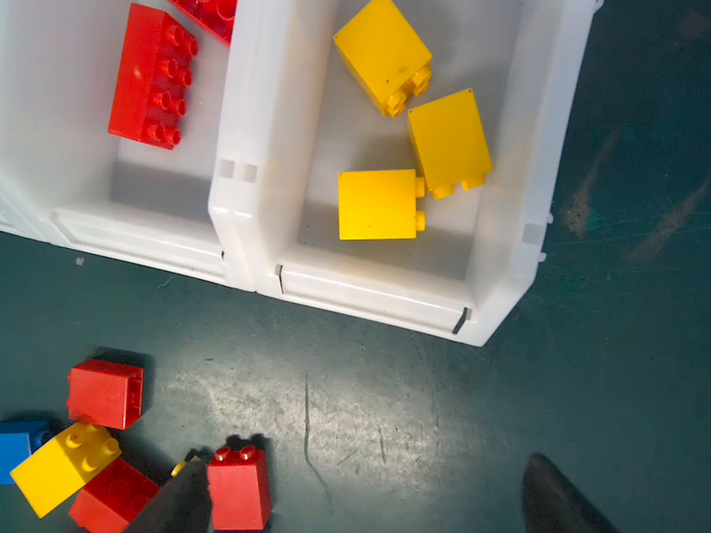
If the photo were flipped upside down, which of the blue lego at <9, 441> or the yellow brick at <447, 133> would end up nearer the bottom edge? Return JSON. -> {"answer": "the yellow brick"}
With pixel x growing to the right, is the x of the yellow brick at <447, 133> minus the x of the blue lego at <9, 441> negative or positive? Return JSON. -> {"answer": "positive"}
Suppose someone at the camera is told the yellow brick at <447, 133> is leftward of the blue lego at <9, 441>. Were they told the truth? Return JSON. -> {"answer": "no"}
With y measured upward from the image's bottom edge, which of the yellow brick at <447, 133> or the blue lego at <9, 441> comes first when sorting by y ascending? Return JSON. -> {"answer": "the blue lego"}
